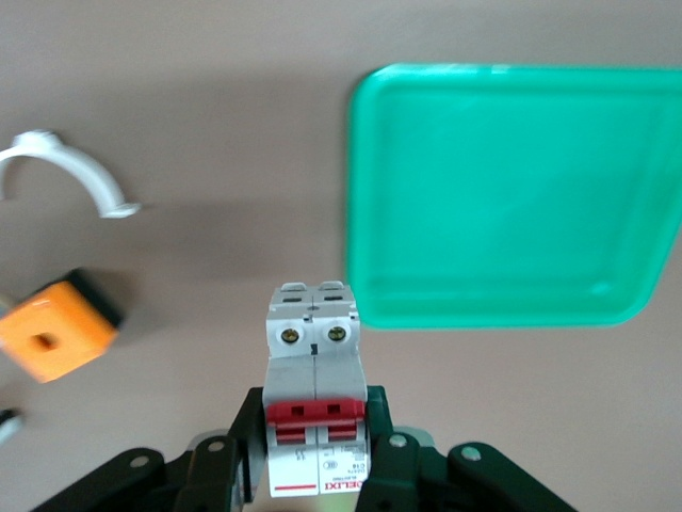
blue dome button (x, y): no blue dome button visible
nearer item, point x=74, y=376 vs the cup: can't see any cup
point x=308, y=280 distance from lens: 455 millimeters
